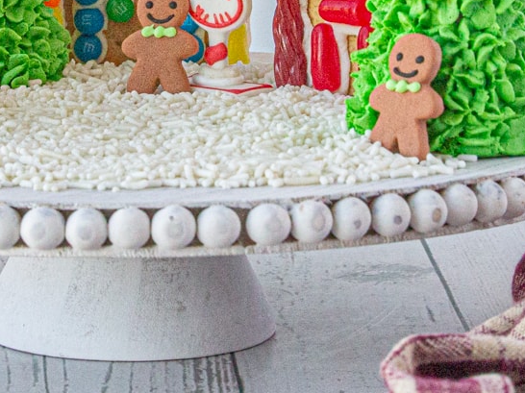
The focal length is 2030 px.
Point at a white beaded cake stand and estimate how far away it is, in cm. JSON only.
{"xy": [134, 236], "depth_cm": 62.9}
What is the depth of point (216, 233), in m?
0.630
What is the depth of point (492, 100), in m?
0.685
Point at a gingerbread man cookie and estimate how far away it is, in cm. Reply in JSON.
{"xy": [408, 96], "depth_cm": 68.6}
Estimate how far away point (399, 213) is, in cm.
64.2
